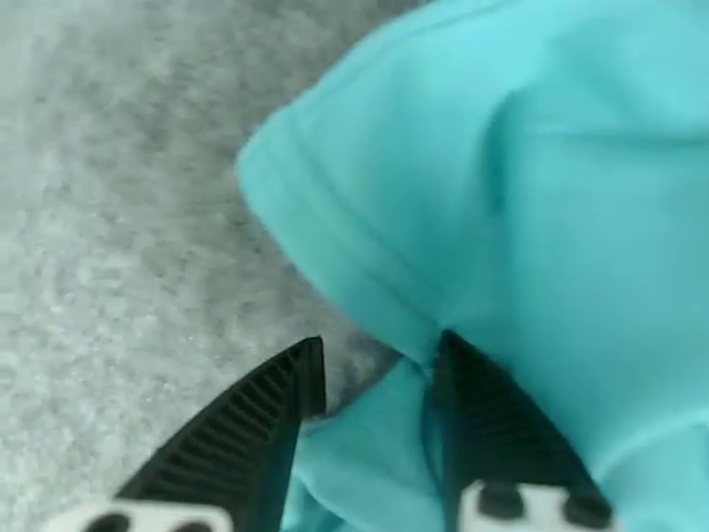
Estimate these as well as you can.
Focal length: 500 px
The distance between the lens and the point at 571,142 is 10.2 centimeters.
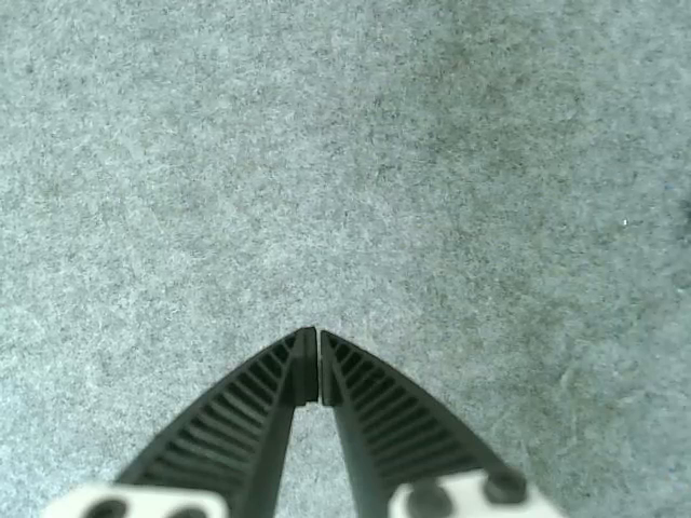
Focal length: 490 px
The distance between the lens and the point at 176,222 is 25.9 centimeters.
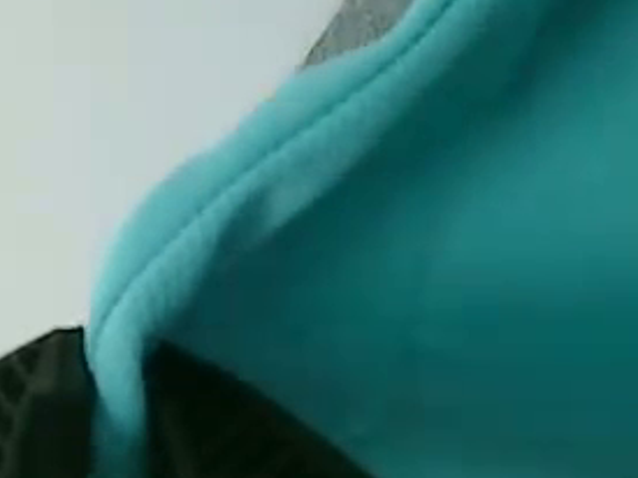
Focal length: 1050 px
The distance between the lens and the point at 177,390 is 12.1 centimeters.
